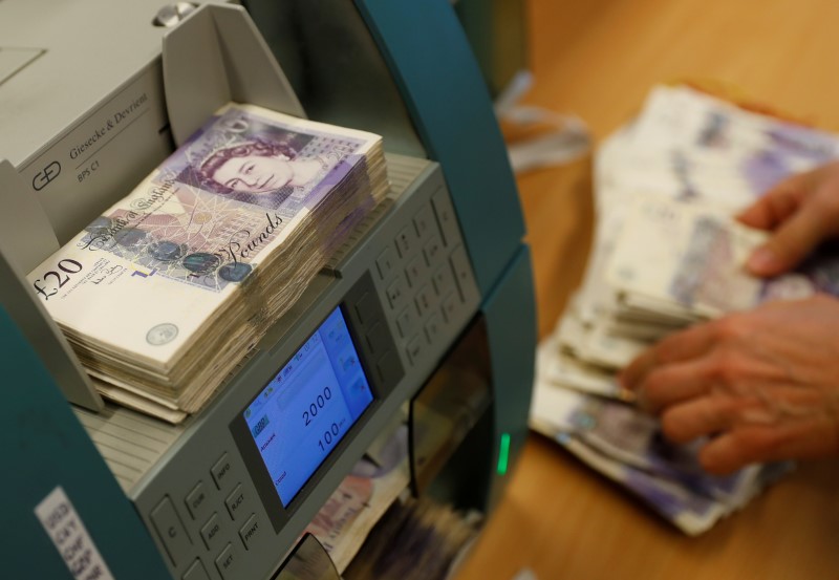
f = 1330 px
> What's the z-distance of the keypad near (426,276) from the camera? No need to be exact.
~58 centimeters
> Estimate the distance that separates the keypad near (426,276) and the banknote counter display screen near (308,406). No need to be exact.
~8 centimeters
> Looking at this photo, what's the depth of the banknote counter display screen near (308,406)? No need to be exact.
~54 centimeters
